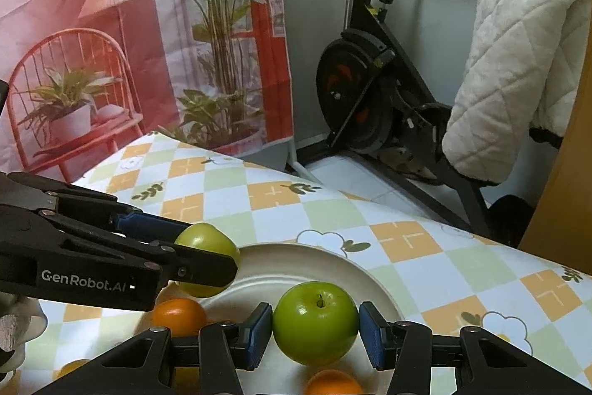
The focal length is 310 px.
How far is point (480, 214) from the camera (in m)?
0.837
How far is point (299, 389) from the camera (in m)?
0.190
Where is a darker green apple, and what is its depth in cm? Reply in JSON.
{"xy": [316, 316], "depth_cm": 13.0}
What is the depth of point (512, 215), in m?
0.888
